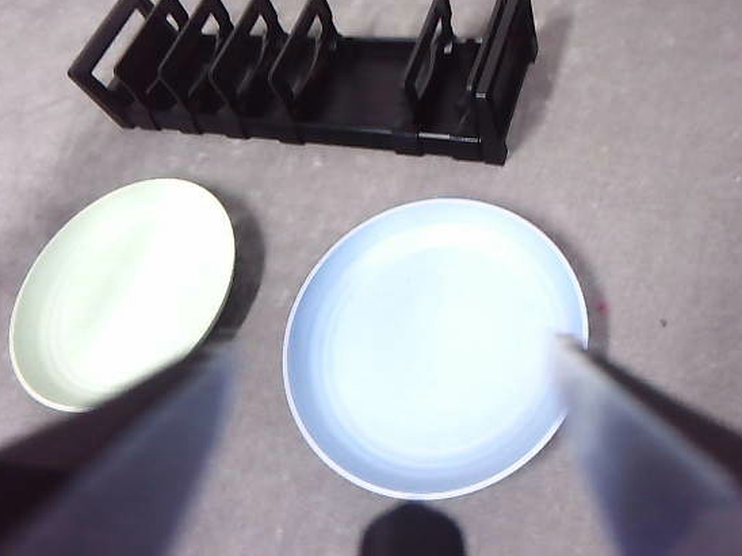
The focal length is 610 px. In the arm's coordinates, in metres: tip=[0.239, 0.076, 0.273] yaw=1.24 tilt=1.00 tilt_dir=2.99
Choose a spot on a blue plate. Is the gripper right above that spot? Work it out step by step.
Blue plate: at (436, 342)
Where the gripper would land: (522, 534)
Error right in the picture ≈ -0.045 m
Error up in the picture ≈ 0.116 m
Picture right, in the arm's axes = (cos(yaw), sin(yaw)) = (cos(1.24), sin(1.24)) = (0.325, 0.946)
Picture up, in the arm's axes = (-sin(yaw), cos(yaw)) = (-0.946, 0.325)
Move = error right × picture right + error up × picture up = -0.045 × (0.325, 0.946) + 0.116 × (-0.946, 0.325) = (-0.124, -0.005) m
New position = tip + move = (0.239, 0.076) + (-0.124, -0.005) = (0.115, 0.071) m
Distance to move = √((-0.124)² + (-0.005)²) = 0.124 m
Lined up (within 0.02 m)? 0.124 ≥ 0.02, so no
